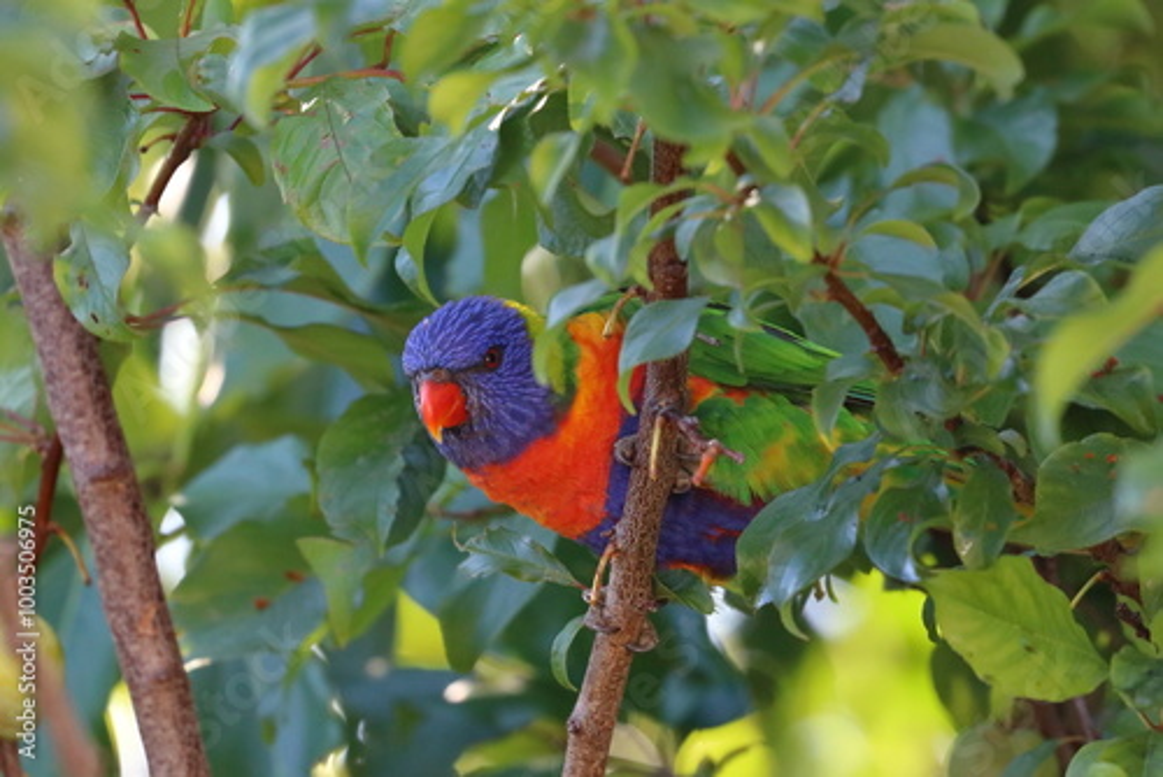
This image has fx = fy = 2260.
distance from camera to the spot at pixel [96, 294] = 533 mm
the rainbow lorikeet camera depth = 617 mm
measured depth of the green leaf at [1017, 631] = 498 mm
